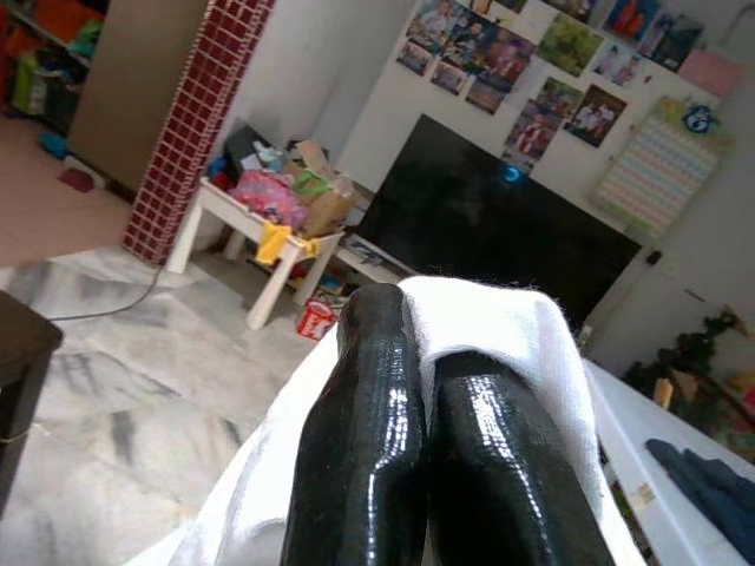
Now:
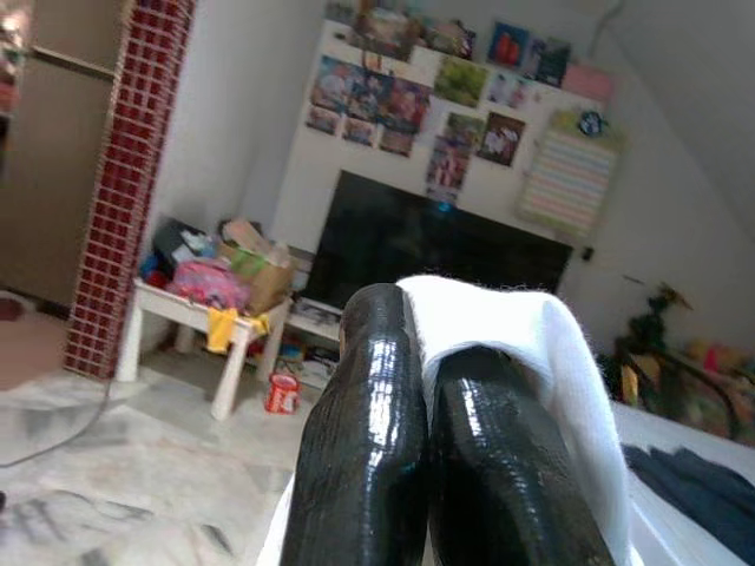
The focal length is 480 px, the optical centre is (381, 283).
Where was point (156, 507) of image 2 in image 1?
[183, 390]
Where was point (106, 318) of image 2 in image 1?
[168, 208]
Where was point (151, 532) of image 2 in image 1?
[174, 412]
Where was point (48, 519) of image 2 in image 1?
[89, 374]
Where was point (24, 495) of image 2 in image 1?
[71, 348]
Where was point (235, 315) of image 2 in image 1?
[288, 232]
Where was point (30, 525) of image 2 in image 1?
[72, 375]
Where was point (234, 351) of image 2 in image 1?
[280, 268]
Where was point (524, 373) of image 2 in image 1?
on the gripper
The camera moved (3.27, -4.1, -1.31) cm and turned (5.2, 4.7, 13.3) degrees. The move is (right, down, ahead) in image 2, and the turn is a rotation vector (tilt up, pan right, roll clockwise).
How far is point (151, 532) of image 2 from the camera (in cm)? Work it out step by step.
In image 1: (174, 412)
Lens distortion: small
Corrected for the turn = (174, 412) rotated by (-5.2, -4.7, -13.3) degrees = (161, 518)
Parallax in y = 518 - 532 = -14 px
Pixels from centre = 518 - 283 = 235 px
Depth = (focal length * move down - pixels from centre * move ahead) / parallax = (480 * (-4.1) - 235 * (-1.31)) / (-14) = (-1968 - (-307.85)) / (-14) = -1660.15 / (-14) = 118.6 cm
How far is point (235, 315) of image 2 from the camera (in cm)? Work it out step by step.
In image 1: (288, 232)
Lens distortion: small
Corrected for the turn = (288, 232) rotated by (-5.2, -4.7, -13.3) degrees = (243, 303)
Parallax in y = 303 - 315 = -12 px
Pixels from centre = 303 - 283 = 20 px
Depth = (focal length * move down - pixels from centre * move ahead) / parallax = (480 * (-4.1) - 20 * (-1.31)) / (-12) = (-1968 - (-26.2)) / (-12) = -1941.8 / (-12) = 161.8 cm
